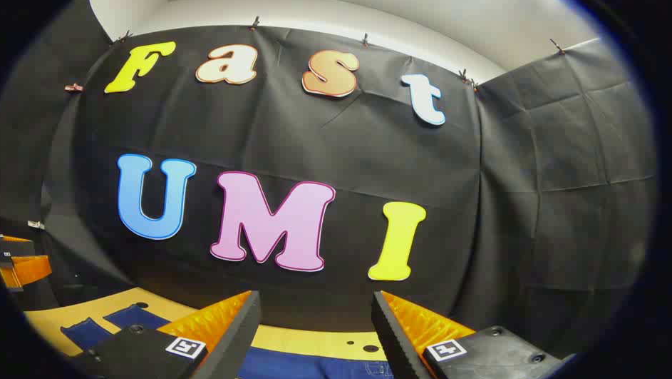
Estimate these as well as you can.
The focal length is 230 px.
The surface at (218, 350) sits 0.06 m from the camera.
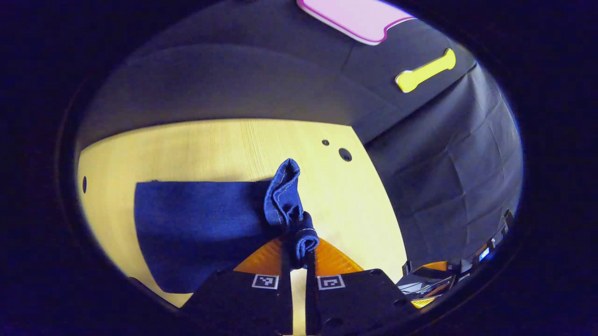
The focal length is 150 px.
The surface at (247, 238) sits 0.16 m from the camera.
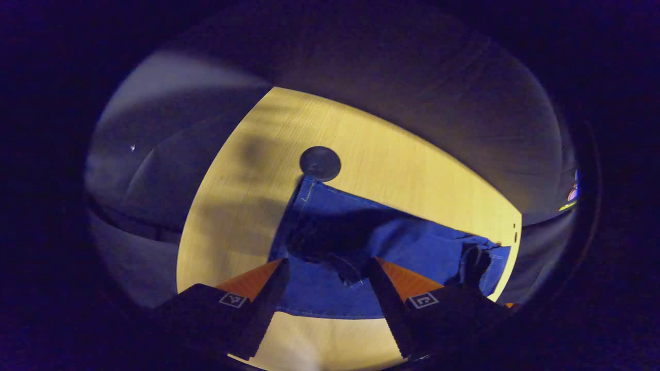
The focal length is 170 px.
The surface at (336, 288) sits 0.17 m from the camera.
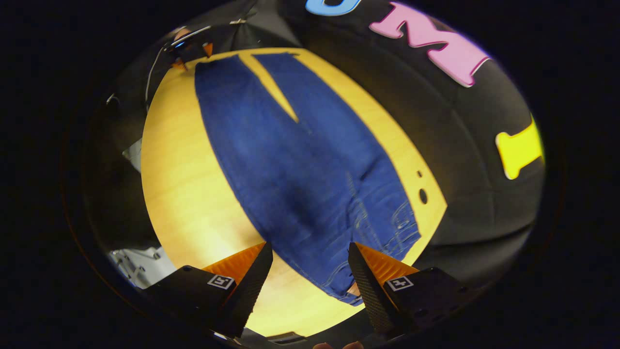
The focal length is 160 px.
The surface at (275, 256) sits 0.20 m from the camera.
